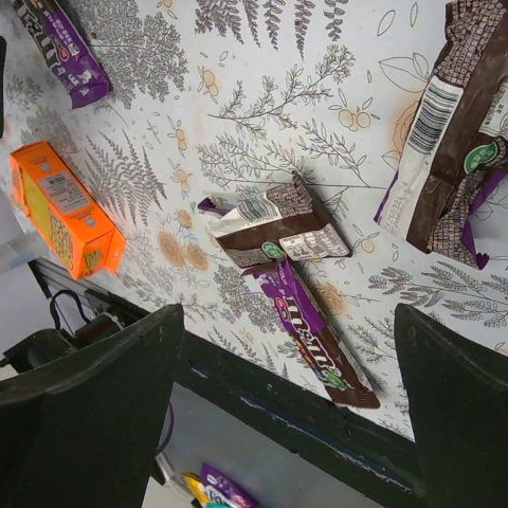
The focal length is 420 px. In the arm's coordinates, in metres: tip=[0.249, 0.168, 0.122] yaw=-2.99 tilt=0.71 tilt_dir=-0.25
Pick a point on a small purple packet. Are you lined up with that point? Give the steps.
Small purple packet: at (66, 53)
Going straight down, the gripper lands at: (397, 219)
Error right in the picture ≈ -0.300 m
Error up in the picture ≈ 0.048 m
Picture right, in the arm's axes = (cos(yaw), sin(yaw)) = (cos(-2.99), sin(-2.99)) = (-0.989, -0.151)
Picture up, in the arm's axes = (-sin(yaw), cos(yaw)) = (0.151, -0.989)
Move = error right × picture right + error up × picture up = -0.300 × (-0.989, -0.151) + 0.048 × (0.151, -0.989) = (0.304, -0.002) m
New position = tip + move = (0.249, 0.168) + (0.304, -0.002) = (0.553, 0.166) m
Length of the move = √(0.304² + (-0.002)²) = 0.304 m
Lined up (within 0.02 m)? 0.304 ≥ 0.02, so no
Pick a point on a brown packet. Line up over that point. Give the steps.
Brown packet: at (280, 222)
Going straight down, the gripper lands at: (397, 219)
Error right in the picture ≈ -0.080 m
Error up in the picture ≈ -0.033 m
Picture right, in the arm's axes = (cos(yaw), sin(yaw)) = (cos(-2.99), sin(-2.99)) = (-0.989, -0.151)
Picture up, in the arm's axes = (-sin(yaw), cos(yaw)) = (0.151, -0.989)
Move = error right × picture right + error up × picture up = -0.080 × (-0.989, -0.151) + (-0.033) × (0.151, -0.989) = (0.074, 0.045) m
New position = tip + move = (0.249, 0.168) + (0.074, 0.045) = (0.323, 0.213) m
Length of the move = √(0.074² + 0.045²) = 0.087 m
Lined up before the move (within 0.02 m)? 0.087 ≥ 0.02, so no
